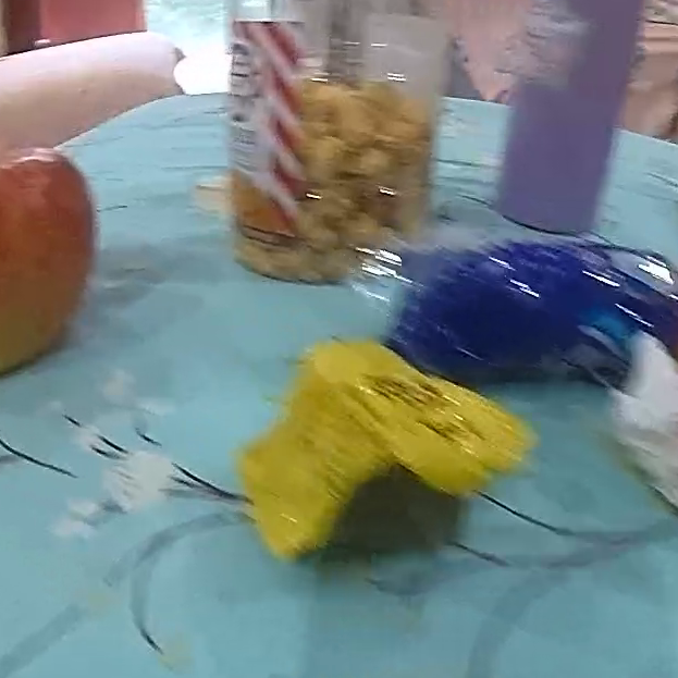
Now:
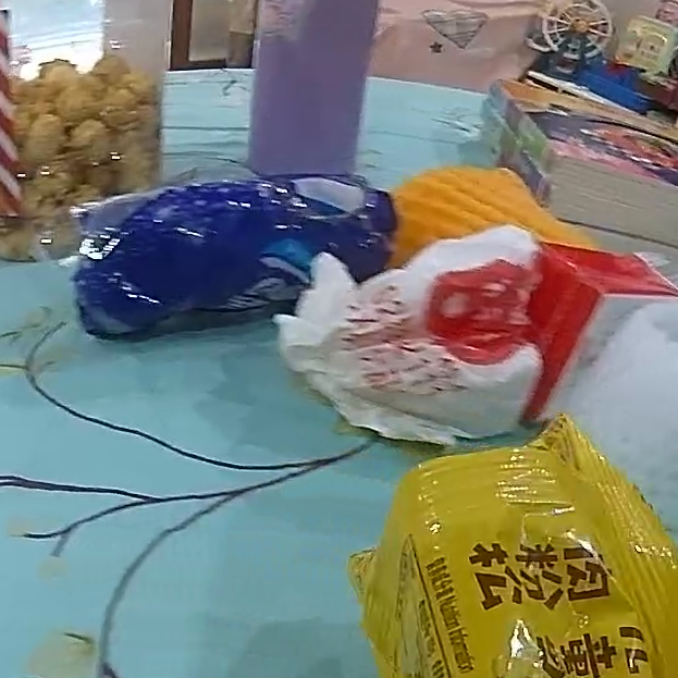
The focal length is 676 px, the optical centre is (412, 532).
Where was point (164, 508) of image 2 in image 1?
[514, 571]
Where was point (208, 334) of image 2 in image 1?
[511, 389]
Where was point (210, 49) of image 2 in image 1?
hidden
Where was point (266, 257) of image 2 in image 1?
[582, 325]
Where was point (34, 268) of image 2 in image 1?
[307, 290]
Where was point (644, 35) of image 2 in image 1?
out of view
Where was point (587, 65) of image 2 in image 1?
out of view
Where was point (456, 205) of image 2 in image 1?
out of view
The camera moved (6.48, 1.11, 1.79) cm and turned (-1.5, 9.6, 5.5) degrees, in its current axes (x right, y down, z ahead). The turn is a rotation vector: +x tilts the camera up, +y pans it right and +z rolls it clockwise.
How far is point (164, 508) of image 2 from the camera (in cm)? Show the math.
In image 1: (514, 571)
Lens distortion: too large to triangulate
Estimated depth ≈ 17.6 cm
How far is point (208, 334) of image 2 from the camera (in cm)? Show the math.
In image 1: (511, 389)
Lens distortion: too large to triangulate
Estimated depth ≈ 23.2 cm
